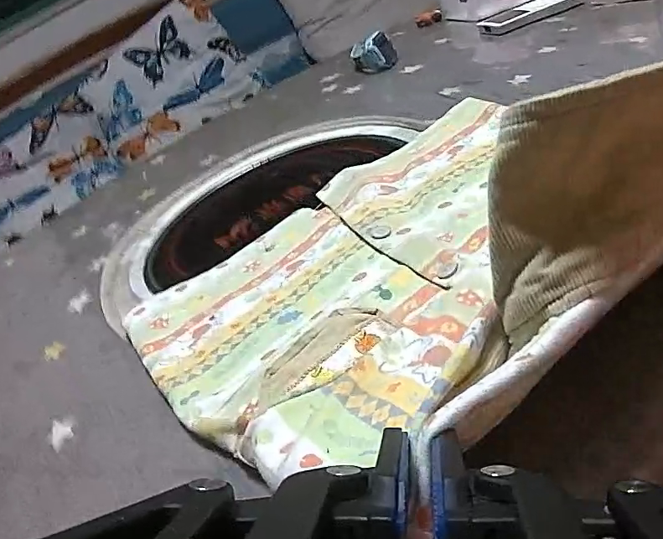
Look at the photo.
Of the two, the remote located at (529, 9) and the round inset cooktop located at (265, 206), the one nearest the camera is the round inset cooktop.
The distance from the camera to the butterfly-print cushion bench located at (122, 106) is 78.0 inches.
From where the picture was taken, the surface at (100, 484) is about 11.8 inches away.
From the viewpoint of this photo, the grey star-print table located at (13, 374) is 17.1 inches away.
